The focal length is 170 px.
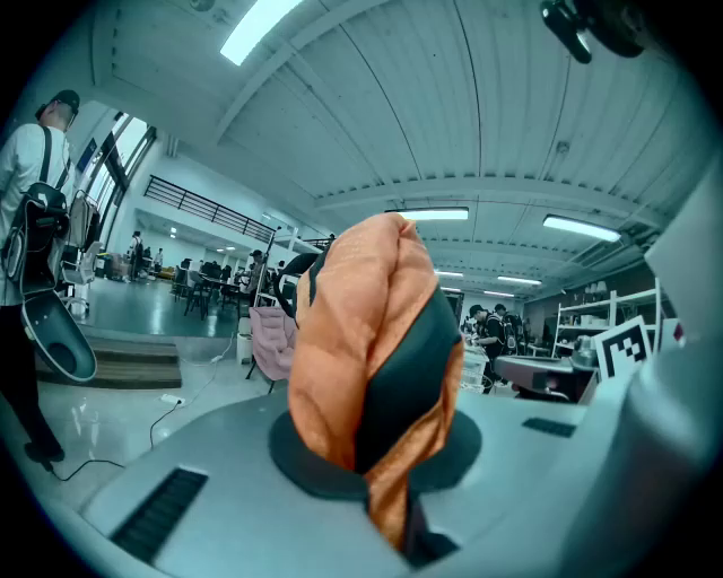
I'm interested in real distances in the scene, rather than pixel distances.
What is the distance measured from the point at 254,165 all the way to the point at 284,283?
5.960ft

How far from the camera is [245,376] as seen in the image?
173.7 centimetres

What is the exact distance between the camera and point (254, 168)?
6.337 ft

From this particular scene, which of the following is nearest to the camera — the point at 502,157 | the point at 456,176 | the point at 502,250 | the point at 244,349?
the point at 502,157

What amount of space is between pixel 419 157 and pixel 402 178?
447 millimetres

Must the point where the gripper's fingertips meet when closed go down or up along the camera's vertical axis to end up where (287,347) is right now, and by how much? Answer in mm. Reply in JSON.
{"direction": "down", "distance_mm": 728}

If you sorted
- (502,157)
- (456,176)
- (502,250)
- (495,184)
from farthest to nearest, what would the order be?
1. (502,250)
2. (456,176)
3. (495,184)
4. (502,157)

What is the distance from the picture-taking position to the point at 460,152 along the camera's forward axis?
4.551 feet

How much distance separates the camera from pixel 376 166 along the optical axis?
1919 millimetres

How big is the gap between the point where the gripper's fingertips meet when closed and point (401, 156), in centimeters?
224.5

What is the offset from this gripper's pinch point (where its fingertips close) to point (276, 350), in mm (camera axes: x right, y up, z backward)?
(-898, -599, -1446)

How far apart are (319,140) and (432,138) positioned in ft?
4.129

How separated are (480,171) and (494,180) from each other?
0.199m

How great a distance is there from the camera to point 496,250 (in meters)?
3.014

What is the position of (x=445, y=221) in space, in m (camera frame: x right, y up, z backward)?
(1.486, 1.180, -2.828)

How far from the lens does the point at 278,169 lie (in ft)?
7.188

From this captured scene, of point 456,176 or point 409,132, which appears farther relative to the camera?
point 456,176

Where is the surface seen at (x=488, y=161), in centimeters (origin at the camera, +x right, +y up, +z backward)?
(135.6, 136.0, -136.1)

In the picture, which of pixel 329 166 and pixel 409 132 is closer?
pixel 409 132

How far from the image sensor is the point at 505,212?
6.701 ft

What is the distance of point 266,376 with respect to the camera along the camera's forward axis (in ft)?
6.259

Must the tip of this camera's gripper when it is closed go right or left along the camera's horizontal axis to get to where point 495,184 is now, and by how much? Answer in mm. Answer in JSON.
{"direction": "right", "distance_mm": 1514}

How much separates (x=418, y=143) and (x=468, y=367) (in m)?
2.715

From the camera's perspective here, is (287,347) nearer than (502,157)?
No

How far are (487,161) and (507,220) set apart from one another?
131.9cm

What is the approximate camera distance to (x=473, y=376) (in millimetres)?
1720

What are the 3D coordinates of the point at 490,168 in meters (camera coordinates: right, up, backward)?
(1.437, 1.338, -1.436)
